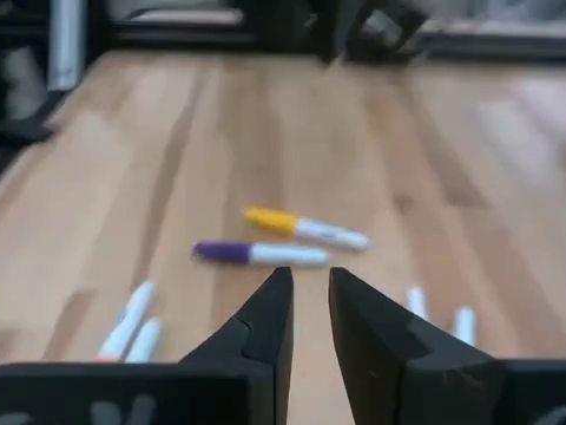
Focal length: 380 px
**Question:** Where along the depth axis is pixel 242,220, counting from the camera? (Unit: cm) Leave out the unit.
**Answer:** 28.7

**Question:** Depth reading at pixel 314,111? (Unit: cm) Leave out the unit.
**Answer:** 41.0

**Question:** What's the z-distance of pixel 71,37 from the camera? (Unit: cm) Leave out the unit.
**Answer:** 42.0

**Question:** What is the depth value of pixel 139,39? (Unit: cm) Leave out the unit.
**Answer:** 49.9

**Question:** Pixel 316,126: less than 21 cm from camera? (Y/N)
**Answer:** N

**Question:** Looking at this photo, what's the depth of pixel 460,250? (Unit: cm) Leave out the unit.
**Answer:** 27.6

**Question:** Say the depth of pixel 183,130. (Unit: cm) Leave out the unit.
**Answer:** 37.2

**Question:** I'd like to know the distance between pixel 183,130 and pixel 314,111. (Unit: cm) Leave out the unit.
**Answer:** 13.8

